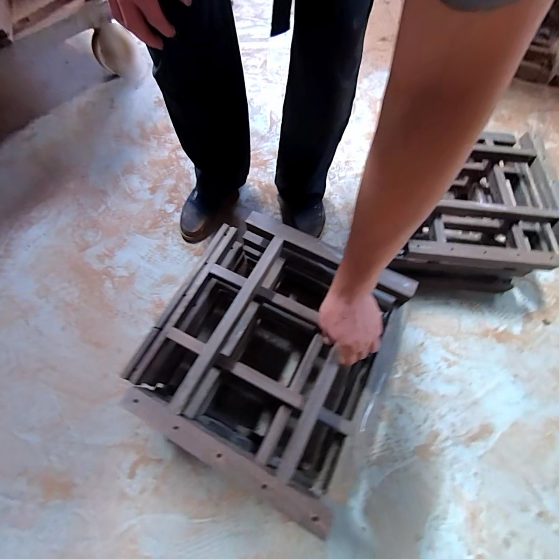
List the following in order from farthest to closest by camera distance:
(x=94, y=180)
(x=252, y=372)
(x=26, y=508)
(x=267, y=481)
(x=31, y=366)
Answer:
(x=94, y=180), (x=31, y=366), (x=26, y=508), (x=252, y=372), (x=267, y=481)

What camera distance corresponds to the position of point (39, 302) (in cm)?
67.5

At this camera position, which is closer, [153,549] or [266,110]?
[153,549]

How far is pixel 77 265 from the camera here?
71.2 cm

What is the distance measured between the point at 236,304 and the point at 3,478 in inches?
22.24

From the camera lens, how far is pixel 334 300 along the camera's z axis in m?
0.38

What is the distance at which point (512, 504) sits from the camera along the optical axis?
0.55 meters

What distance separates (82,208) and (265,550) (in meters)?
0.91

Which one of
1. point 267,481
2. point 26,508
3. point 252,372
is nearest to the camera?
point 267,481

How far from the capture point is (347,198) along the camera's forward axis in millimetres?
818

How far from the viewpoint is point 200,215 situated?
728 millimetres

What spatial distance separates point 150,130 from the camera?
0.89 meters

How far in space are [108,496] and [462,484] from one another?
0.70 m

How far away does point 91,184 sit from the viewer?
810 millimetres

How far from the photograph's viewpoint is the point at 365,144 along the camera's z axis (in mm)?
899

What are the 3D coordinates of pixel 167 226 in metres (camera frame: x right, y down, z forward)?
(-0.304, -0.144, 0.757)

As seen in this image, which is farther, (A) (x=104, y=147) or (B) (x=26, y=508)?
(A) (x=104, y=147)

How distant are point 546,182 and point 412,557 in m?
0.84

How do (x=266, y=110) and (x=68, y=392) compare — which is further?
(x=266, y=110)

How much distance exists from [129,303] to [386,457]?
0.67 m

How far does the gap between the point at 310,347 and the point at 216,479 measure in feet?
1.07

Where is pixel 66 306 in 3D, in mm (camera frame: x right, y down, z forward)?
(-513, 65, 672)

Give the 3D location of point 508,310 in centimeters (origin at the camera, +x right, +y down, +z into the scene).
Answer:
(57.9, 7.7, 70.8)
